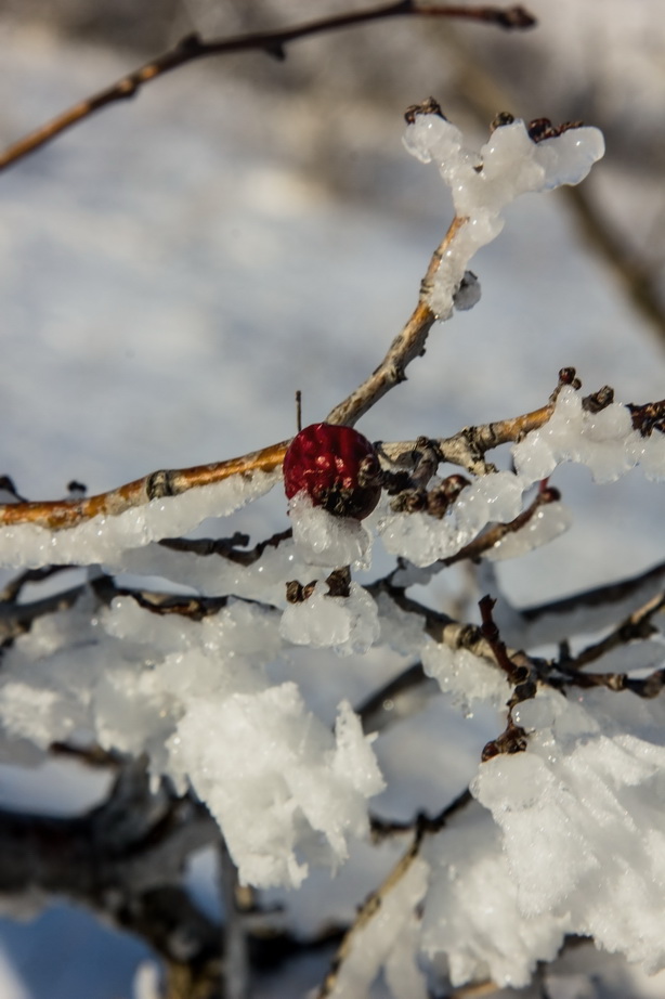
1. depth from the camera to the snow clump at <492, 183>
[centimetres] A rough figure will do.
around 14 cm
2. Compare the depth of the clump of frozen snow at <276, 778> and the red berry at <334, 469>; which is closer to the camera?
the red berry
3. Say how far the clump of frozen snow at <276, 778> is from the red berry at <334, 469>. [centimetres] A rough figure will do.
around 5 cm
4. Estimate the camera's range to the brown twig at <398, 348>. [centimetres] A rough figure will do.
around 14 cm
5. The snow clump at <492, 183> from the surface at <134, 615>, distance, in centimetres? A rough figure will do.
around 7 cm
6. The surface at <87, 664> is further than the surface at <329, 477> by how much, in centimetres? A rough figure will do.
around 6 cm
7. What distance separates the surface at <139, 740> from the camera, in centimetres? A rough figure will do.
around 19 cm
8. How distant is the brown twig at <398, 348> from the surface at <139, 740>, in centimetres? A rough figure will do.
around 7 cm
